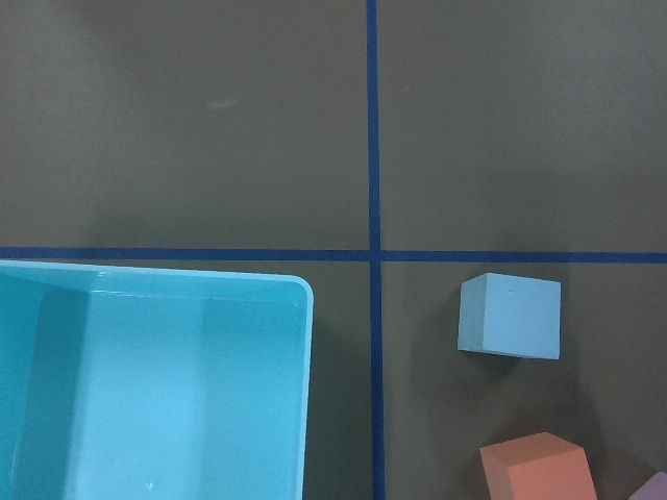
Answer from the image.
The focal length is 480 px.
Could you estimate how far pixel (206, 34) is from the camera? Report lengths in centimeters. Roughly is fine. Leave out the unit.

46

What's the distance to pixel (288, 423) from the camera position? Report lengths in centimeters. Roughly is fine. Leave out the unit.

41

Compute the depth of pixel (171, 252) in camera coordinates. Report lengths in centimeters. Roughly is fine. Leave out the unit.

43

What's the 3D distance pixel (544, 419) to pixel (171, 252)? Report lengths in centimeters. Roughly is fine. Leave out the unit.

36

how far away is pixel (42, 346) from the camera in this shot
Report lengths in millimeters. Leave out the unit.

407

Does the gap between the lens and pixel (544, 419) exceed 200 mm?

yes

